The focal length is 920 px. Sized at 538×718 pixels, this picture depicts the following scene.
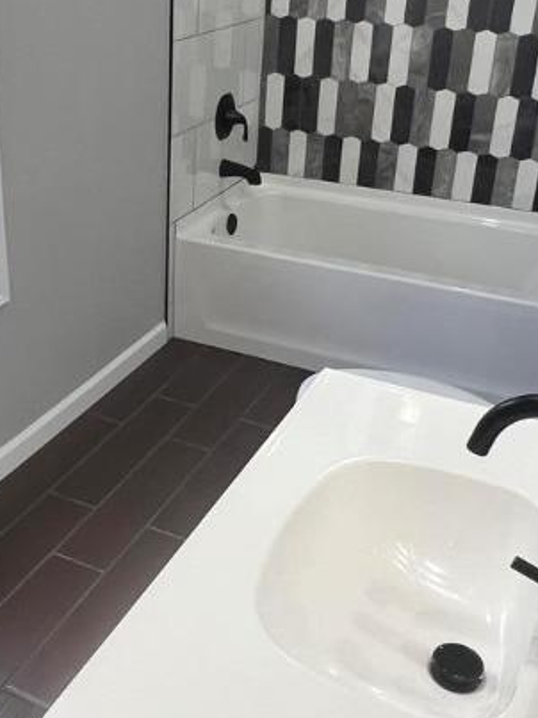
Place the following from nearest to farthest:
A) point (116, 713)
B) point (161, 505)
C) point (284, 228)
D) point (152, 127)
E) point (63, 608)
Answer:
point (116, 713) < point (63, 608) < point (161, 505) < point (152, 127) < point (284, 228)

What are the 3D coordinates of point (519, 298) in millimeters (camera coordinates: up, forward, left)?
(202, 3150, -829)

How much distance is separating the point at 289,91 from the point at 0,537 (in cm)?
223

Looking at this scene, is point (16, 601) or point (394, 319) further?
point (394, 319)

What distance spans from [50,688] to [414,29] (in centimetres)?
269

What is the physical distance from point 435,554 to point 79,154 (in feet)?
5.77

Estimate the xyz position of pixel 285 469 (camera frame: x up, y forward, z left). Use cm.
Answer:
(-16, 131, -2)

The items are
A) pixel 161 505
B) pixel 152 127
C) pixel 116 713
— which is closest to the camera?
pixel 116 713

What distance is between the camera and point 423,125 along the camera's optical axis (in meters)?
3.63

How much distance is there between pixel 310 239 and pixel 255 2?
0.96 metres

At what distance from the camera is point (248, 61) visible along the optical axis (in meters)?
3.65

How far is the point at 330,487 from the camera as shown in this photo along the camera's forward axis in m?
1.31

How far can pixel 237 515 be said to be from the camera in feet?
3.97

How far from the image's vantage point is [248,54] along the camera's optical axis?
3629 millimetres

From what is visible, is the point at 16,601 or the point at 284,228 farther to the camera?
the point at 284,228

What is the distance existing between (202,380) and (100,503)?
0.81m

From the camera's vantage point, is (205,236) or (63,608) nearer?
(63,608)

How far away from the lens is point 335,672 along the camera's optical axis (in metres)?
1.15

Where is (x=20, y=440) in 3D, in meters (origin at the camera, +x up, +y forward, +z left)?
(-0.25, 2.68, 0.74)

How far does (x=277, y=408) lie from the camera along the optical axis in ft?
10.2

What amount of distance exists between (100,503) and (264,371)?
38.8 inches

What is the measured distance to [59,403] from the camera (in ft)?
9.39

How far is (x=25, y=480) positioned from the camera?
8.62ft
